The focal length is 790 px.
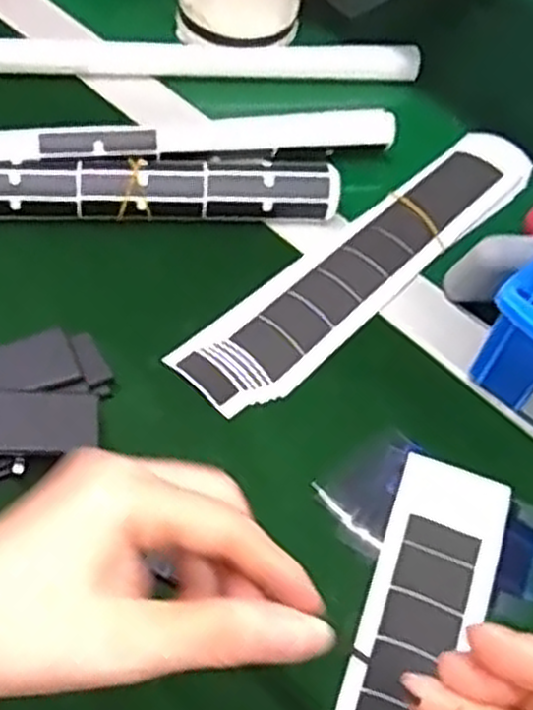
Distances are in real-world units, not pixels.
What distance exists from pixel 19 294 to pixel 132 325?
6.8 centimetres

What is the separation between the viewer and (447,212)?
51.4 centimetres

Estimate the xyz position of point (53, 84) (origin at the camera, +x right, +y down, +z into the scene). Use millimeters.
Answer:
(-148, -183, 558)

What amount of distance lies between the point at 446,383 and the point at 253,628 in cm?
25.3

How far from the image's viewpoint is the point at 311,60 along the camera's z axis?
60.5 cm

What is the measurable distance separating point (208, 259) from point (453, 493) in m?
0.190

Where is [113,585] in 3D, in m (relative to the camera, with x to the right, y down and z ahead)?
(-0.045, 0.068, 0.222)

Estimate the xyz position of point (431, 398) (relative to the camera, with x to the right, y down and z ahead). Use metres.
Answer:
(0.084, 0.026, 0.431)

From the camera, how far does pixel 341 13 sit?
2.114ft

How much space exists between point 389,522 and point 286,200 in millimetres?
204

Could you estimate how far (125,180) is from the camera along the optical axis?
46.5cm

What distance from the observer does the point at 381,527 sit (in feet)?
1.241

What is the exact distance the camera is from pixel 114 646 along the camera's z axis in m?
0.216

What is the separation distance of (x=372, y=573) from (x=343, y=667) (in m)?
0.047

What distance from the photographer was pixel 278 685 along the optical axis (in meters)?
0.326

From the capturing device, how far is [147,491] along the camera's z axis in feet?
0.778

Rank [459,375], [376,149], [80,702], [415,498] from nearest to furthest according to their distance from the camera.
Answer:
[80,702] → [415,498] → [459,375] → [376,149]

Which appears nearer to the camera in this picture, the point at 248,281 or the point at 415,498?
the point at 415,498

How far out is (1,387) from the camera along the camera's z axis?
0.373m

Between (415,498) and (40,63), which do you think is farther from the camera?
(40,63)

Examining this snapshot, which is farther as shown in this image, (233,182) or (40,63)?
(40,63)

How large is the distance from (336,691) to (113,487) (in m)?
0.158

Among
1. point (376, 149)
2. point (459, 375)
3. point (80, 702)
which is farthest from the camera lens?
point (376, 149)
